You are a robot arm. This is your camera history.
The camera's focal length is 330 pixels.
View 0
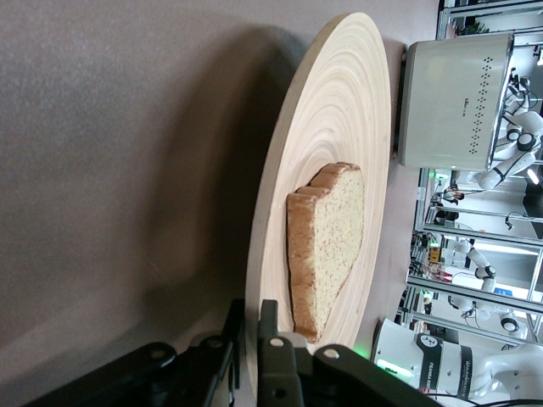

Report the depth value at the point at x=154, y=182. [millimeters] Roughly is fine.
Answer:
143 mm
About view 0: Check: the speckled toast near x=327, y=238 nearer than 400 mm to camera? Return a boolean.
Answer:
true
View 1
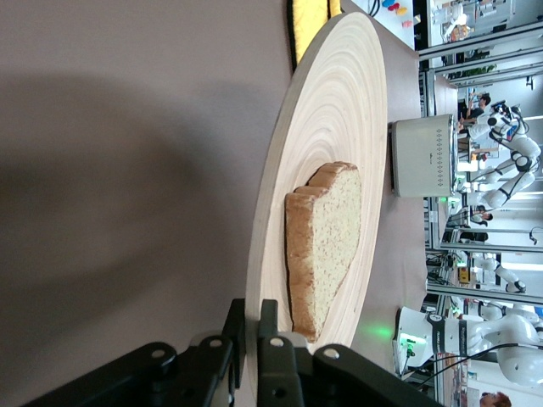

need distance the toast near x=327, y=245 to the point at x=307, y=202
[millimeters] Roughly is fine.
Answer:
55 mm
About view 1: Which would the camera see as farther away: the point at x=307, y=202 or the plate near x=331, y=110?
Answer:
the plate near x=331, y=110
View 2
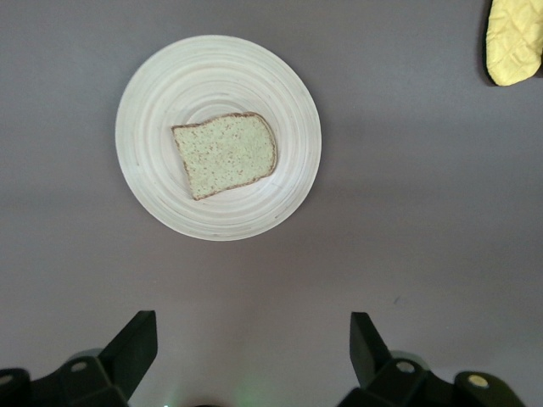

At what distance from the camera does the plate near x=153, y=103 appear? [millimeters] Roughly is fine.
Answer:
477 mm
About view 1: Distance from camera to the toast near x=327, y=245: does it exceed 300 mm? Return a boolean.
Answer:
false
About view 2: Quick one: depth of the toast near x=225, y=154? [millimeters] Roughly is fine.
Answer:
506 mm
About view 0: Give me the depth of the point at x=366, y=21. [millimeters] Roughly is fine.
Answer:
212 mm
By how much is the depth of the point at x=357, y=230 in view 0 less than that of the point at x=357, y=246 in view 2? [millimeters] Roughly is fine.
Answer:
282 mm
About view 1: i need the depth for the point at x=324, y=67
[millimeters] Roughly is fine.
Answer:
200 mm
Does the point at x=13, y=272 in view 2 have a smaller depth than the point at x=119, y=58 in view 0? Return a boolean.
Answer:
false
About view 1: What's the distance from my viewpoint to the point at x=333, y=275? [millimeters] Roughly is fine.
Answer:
273 mm
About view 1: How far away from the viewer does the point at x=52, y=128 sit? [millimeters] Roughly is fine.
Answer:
224 mm
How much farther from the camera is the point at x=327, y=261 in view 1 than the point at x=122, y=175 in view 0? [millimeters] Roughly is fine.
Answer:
122 mm
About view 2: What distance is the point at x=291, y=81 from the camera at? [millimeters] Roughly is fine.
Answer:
479 mm
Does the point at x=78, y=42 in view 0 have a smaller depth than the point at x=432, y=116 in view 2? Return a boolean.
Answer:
true
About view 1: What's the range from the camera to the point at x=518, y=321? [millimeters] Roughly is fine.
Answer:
1002 mm
